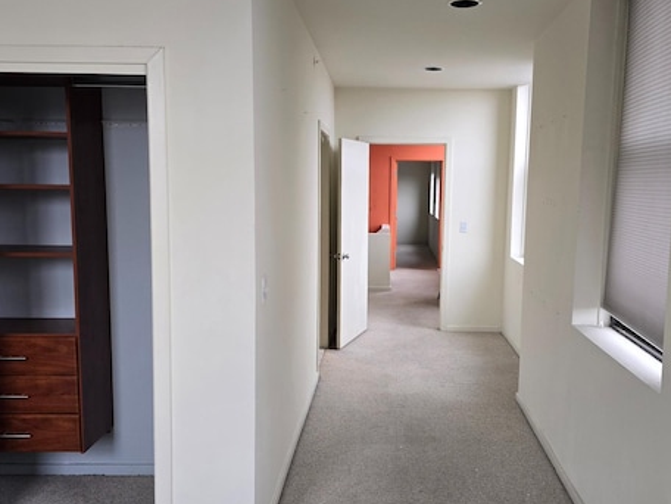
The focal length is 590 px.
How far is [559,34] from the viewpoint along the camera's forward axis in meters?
3.21

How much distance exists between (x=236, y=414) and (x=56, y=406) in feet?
3.36

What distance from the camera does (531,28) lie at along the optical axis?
11.4ft

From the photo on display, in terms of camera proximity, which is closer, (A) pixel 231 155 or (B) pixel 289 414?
(A) pixel 231 155

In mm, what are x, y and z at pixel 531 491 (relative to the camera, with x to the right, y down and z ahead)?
(992, 1207, 2925)

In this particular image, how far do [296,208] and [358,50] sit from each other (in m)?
1.46

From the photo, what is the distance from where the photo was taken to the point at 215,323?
2278 mm

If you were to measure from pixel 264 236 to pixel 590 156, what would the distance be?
63.7 inches

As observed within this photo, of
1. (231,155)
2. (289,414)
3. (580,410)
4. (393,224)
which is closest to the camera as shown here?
(231,155)

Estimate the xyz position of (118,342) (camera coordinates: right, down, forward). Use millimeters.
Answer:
(-1090, 458, 3077)

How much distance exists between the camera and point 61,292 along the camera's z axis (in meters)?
3.04

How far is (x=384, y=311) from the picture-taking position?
23.4 ft

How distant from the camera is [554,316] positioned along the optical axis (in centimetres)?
324

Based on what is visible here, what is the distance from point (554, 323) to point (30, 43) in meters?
2.78

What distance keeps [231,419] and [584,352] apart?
1629 mm

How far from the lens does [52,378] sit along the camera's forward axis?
279 centimetres

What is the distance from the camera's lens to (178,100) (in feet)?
7.20

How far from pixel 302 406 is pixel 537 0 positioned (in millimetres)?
2699

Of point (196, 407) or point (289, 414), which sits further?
point (289, 414)

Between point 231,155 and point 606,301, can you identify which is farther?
point 606,301

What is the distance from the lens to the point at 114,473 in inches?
125

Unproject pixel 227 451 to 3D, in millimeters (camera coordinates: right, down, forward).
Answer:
(-414, 771, 2324)

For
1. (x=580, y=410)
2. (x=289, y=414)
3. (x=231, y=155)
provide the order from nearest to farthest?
(x=231, y=155) < (x=580, y=410) < (x=289, y=414)
